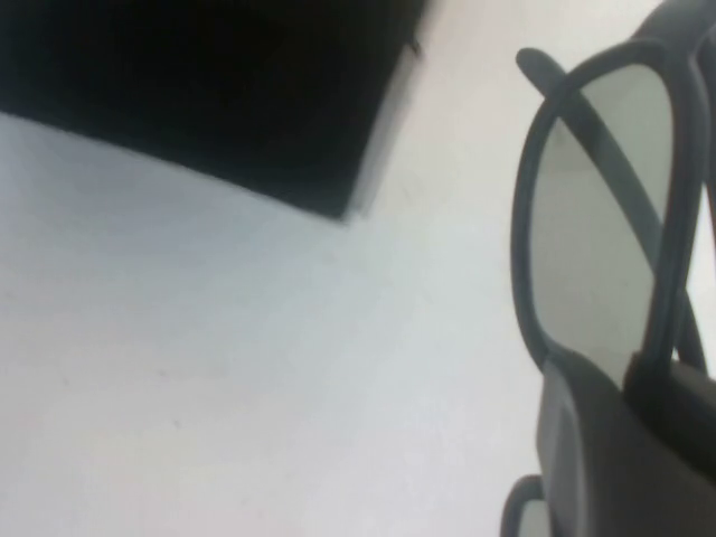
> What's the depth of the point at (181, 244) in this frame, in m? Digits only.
0.269
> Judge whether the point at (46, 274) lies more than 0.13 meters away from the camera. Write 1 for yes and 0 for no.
1
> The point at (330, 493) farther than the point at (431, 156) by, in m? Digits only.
0.037
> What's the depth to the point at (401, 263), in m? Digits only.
0.254
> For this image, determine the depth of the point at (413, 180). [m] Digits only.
0.247
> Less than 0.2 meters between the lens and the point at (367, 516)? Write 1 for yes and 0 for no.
0
